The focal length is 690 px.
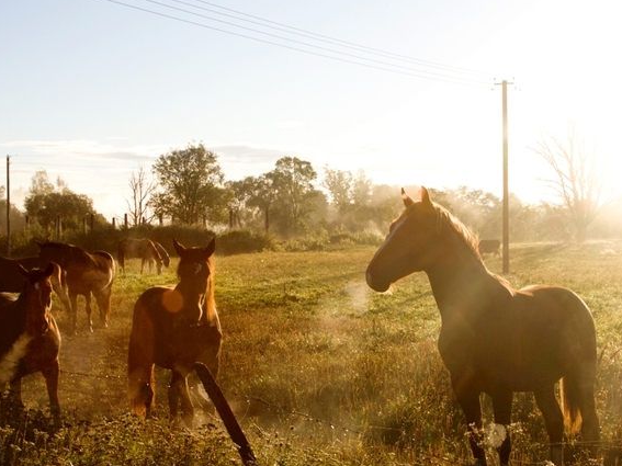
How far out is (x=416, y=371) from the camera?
9539 mm

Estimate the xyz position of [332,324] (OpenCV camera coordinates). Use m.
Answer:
(0.45, 1.93, 14.49)

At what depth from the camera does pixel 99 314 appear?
17.3 meters

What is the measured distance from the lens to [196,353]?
23.3 feet

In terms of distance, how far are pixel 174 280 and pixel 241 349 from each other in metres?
10.5

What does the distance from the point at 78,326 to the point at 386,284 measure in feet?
40.1

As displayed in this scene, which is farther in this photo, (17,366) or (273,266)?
(273,266)

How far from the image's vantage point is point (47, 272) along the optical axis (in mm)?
7778

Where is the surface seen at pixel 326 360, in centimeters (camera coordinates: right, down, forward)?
(23, 196, 1056)

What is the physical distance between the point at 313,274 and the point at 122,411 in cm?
1954

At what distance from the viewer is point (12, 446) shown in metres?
4.79

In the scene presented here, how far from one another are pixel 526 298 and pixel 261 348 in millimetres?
7336

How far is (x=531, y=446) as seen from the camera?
641 centimetres

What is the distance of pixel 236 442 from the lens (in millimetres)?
5016

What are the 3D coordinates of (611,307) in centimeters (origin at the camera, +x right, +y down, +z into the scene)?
(671, 168, 1561)

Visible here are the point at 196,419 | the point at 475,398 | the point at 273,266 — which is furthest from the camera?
the point at 273,266

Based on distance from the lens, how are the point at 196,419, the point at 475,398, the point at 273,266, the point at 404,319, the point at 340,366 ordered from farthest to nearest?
the point at 273,266, the point at 404,319, the point at 340,366, the point at 196,419, the point at 475,398

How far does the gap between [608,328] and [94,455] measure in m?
10.3

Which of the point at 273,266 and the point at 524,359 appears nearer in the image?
the point at 524,359

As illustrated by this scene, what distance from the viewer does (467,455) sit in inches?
250

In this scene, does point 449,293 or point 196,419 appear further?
point 196,419

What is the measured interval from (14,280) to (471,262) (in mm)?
11761

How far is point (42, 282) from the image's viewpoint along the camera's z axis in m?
7.84
